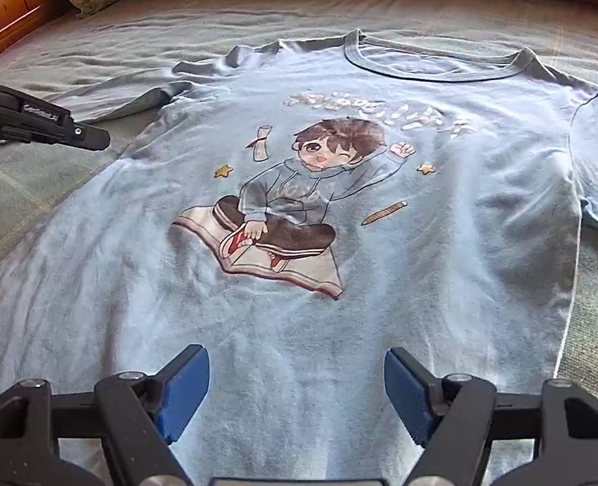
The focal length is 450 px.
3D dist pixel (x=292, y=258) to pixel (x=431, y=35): 14 inches
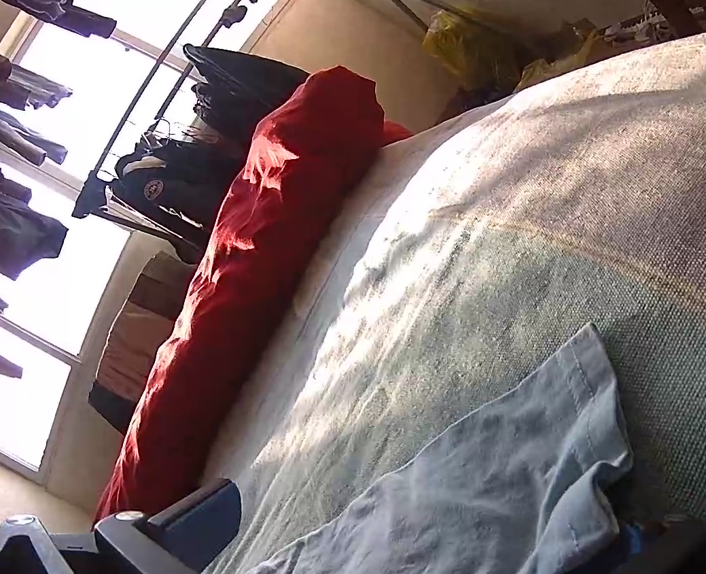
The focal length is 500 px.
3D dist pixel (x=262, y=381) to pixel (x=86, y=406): 91 inches
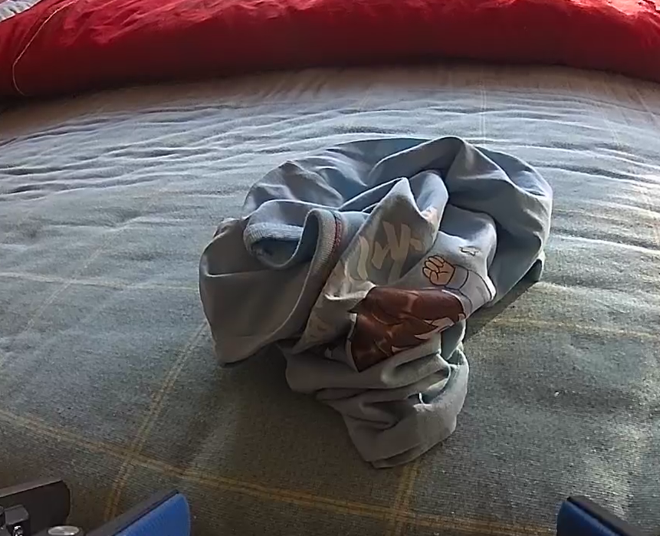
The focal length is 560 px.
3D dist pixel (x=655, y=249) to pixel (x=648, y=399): 7 inches
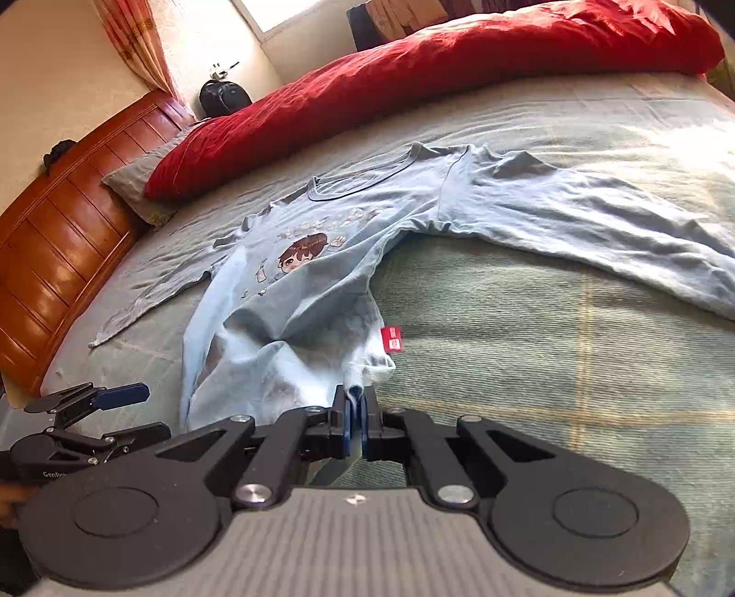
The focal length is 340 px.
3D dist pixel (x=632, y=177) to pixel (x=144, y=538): 15 inches
